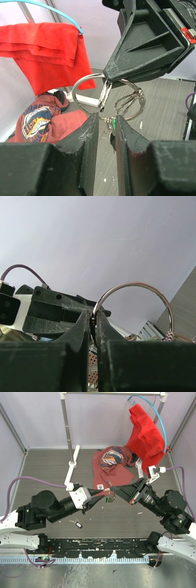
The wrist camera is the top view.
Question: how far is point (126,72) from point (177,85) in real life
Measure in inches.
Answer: 24.9 inches

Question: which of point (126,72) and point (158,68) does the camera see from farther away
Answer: Point (158,68)

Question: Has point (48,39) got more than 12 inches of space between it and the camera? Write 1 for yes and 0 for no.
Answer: 1

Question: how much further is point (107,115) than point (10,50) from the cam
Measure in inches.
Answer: 4.1 inches

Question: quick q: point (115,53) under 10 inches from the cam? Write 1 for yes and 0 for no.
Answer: 1

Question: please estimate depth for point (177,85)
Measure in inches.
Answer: 27.0 inches

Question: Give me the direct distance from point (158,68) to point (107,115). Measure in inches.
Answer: 20.6 inches

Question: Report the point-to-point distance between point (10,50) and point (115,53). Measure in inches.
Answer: 21.7 inches

